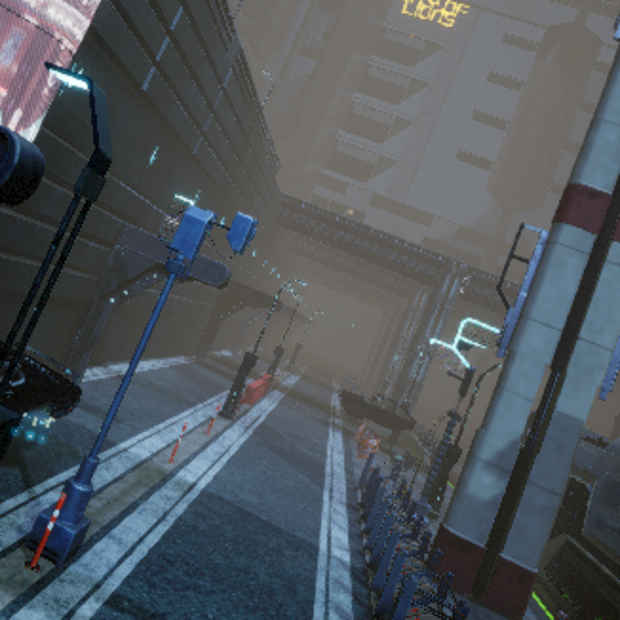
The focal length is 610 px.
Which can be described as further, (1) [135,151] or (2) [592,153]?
(1) [135,151]

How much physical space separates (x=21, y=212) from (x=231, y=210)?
18608 millimetres

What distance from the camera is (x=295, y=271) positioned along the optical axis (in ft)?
236

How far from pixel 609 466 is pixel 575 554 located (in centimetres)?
2967

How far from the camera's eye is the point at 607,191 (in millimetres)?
15780

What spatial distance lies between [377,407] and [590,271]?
59.0 feet

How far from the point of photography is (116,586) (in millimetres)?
8811

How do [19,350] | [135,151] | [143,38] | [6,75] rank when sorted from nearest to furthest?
[19,350] → [6,75] → [143,38] → [135,151]

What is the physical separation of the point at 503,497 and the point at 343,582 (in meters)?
4.92

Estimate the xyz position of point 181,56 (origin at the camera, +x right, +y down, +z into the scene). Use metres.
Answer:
(-3.88, -7.61, 16.91)

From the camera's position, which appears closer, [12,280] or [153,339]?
[12,280]

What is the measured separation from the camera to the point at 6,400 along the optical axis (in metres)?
9.35

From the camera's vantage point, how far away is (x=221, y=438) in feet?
64.8

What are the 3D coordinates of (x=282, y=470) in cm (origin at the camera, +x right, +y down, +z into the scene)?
(-100, 464, 1925)

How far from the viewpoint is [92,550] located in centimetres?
945

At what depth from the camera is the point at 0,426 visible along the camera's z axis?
17.3ft

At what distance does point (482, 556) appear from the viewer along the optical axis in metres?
15.6

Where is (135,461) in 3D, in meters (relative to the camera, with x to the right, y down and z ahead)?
(-4.03, 3.30, 14.05)

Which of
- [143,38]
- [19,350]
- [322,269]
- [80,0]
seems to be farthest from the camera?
[322,269]

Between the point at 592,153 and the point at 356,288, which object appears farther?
the point at 356,288

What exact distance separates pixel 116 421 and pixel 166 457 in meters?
2.00

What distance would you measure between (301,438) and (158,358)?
809 centimetres

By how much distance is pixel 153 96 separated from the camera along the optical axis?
16.0m
